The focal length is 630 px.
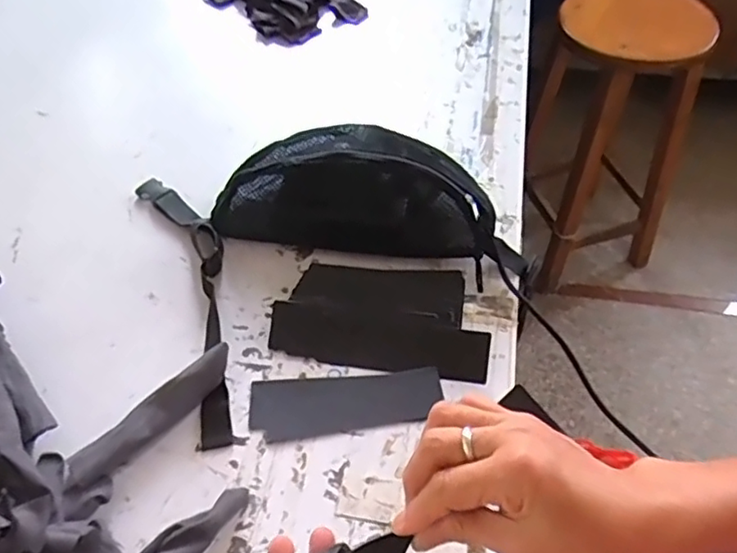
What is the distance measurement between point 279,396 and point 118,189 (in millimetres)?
344

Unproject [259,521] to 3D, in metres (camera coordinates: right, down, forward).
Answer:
(-0.083, 0.185, 0.473)

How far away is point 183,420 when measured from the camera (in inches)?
20.49

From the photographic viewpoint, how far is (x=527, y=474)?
306 millimetres

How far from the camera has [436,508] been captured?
32.5cm

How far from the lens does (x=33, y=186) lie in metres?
0.728

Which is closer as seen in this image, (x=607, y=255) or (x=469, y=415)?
(x=469, y=415)

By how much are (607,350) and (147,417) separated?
3.899 ft

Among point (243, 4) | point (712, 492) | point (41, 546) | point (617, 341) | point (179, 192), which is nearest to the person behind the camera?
point (712, 492)

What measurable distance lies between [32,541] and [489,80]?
2.281 feet

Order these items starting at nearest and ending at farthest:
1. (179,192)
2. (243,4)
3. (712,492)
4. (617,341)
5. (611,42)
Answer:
(712,492) → (179,192) → (243,4) → (611,42) → (617,341)

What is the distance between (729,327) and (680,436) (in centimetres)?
32.8

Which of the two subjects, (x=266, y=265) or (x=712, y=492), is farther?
(x=266, y=265)

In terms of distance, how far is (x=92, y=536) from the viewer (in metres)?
0.446

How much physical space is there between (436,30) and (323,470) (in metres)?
0.644

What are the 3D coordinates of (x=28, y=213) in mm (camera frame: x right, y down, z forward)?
(-379, -71, 697)

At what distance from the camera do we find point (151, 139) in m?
0.765

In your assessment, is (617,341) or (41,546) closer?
(41,546)

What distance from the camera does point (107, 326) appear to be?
590 millimetres

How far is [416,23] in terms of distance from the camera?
35.12 inches

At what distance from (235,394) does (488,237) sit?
10.80 inches

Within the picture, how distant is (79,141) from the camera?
2.562ft

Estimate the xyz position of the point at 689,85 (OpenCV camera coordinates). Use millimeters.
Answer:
(609, -363, 1190)
